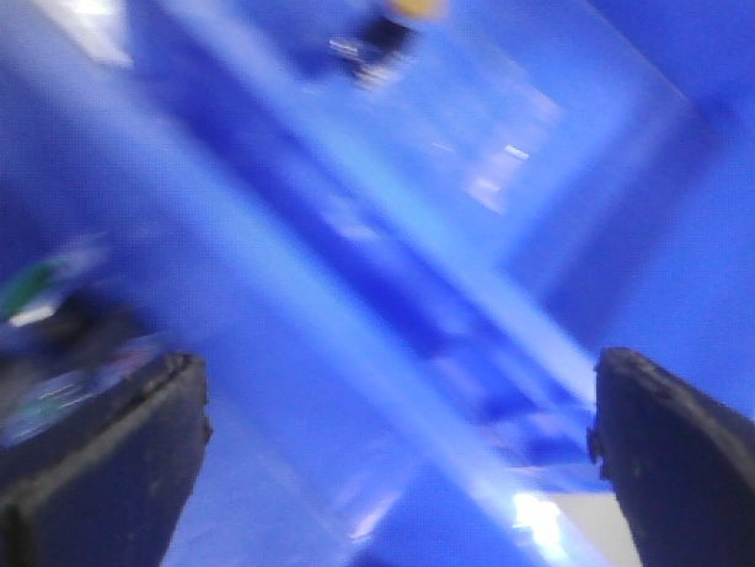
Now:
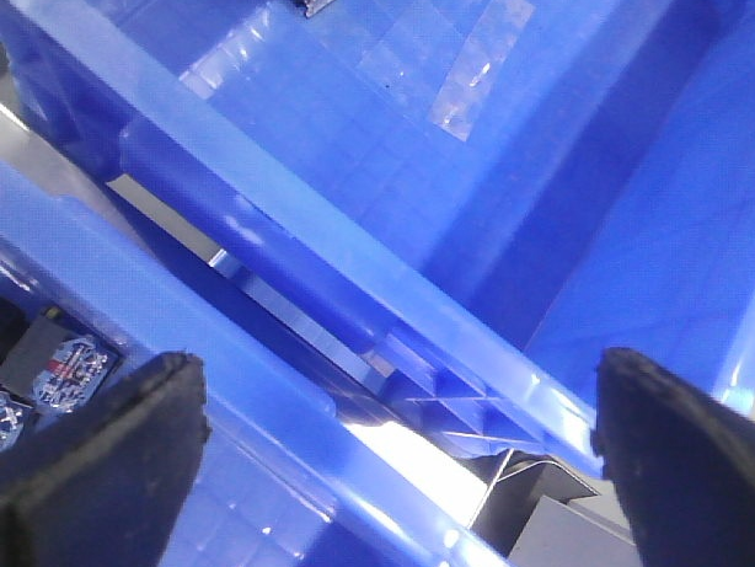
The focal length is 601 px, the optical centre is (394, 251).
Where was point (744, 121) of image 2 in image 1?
[754, 209]
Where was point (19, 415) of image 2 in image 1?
hidden
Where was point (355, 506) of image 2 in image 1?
[458, 473]
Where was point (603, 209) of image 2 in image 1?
[620, 286]
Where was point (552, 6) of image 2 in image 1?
[573, 108]
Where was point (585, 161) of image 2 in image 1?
[604, 242]
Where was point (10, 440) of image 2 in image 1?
hidden
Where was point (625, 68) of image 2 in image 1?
[637, 166]
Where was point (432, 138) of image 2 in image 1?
[468, 205]
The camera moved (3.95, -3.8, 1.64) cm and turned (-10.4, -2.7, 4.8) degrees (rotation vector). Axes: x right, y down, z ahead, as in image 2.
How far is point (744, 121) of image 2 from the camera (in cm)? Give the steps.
Same point in image 1: (754, 209)
Lens distortion: small
With the camera's turn undone = (754, 209) rotated by (10.4, 2.7, -4.8) degrees = (797, 60)
Disparity in y = 60 - 121 = -61 px
Pixels from centre = 60 - 251 = -191 px
Depth = (focal length · move down - pixels from centre · move ahead) / disparity = (601 · (-3.8) - (-191) · 1.64) / (-61) = (-2283.8 - (-313.24)) / (-61) = -1970.56 / (-61) = 32.3 cm
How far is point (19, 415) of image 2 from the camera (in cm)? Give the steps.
Same point in image 1: hidden, so can't triangulate
Depth by eye ≈ 25.3 cm
